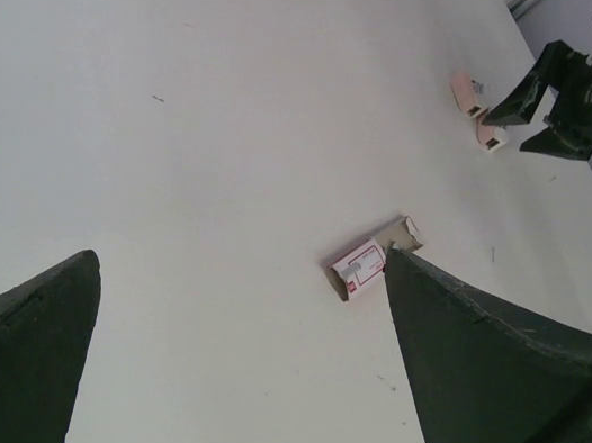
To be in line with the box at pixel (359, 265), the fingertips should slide 113 mm to the right.
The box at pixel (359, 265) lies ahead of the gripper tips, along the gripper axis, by 177 mm.
